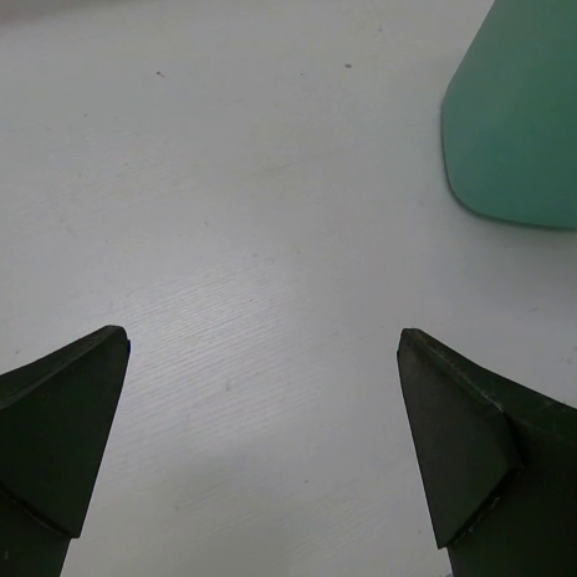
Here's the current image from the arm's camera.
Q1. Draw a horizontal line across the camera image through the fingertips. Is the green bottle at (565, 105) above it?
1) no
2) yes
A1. 2

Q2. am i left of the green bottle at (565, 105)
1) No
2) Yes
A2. 2

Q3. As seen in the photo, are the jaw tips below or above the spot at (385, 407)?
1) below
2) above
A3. 2

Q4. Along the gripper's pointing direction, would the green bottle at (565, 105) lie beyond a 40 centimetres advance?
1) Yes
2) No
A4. 2

